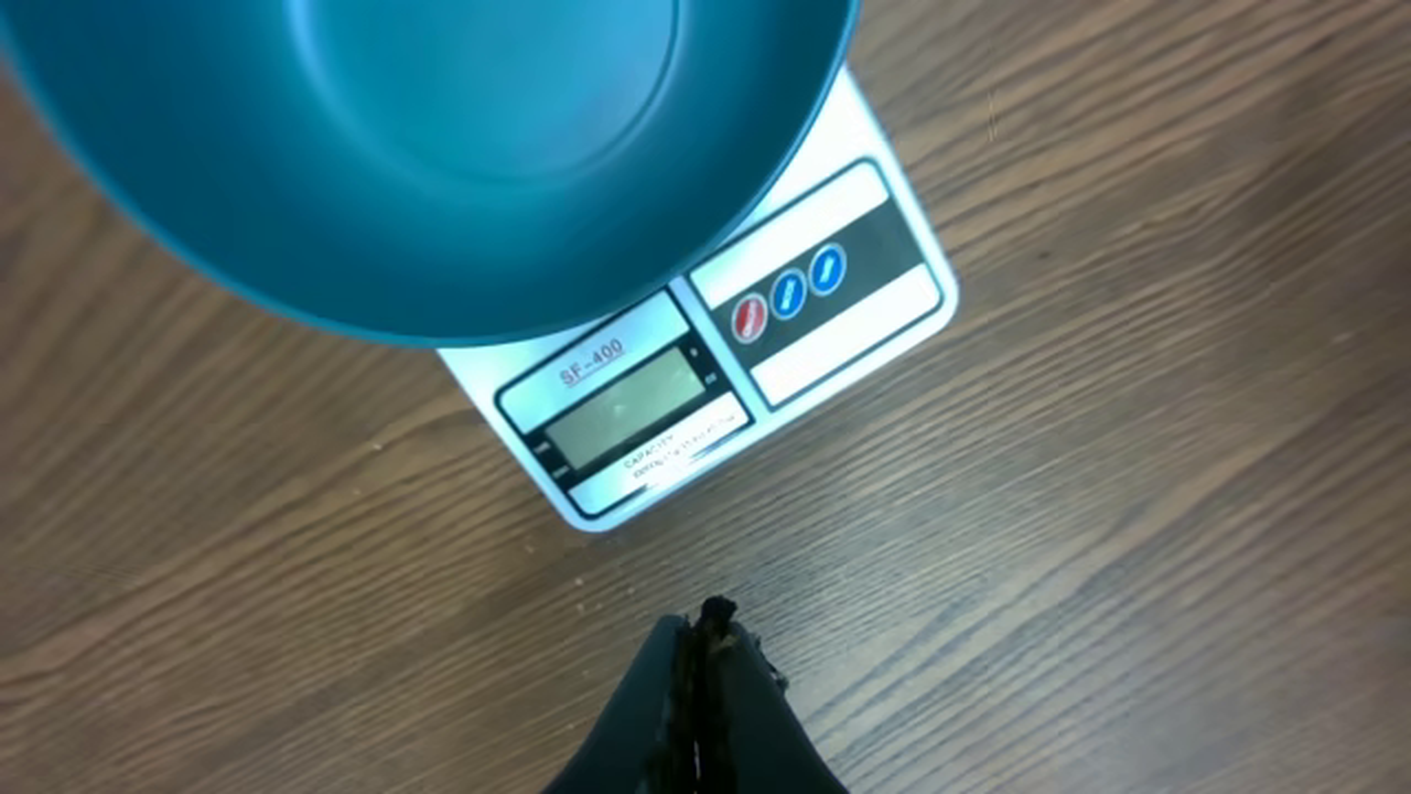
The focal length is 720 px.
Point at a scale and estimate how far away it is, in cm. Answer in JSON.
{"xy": [625, 400], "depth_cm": 23.3}
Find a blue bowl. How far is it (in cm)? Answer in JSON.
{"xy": [444, 168], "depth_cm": 19.9}
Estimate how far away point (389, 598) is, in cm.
26.7
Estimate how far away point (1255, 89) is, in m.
0.23
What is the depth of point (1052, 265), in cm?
24.4
